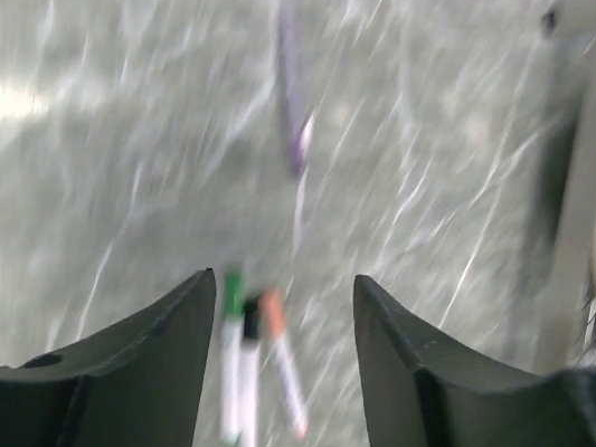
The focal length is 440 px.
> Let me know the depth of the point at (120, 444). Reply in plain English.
That's 73 mm.
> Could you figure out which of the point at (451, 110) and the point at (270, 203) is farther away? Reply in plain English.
The point at (451, 110), it's more distant.
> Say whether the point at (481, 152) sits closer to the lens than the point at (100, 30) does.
no
